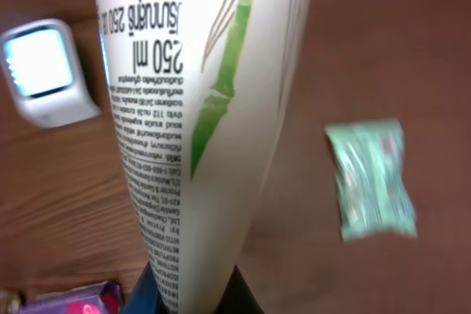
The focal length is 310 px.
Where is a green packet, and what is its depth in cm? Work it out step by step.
Pixel: (377, 206)
Opposite edges: (363, 122), (379, 231)
Apparent size = sqrt((379 - 363)^2 + (231 - 122)^2) = 110 px
Physical size ≈ 13.6 cm
Depth = focal length * physical size / apparent size = 310 * 13.6 / 110 = 38.3 cm
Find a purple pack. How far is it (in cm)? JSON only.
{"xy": [89, 305], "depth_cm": 35.1}
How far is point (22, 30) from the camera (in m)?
0.40
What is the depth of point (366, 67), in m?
0.41
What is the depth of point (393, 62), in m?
0.40
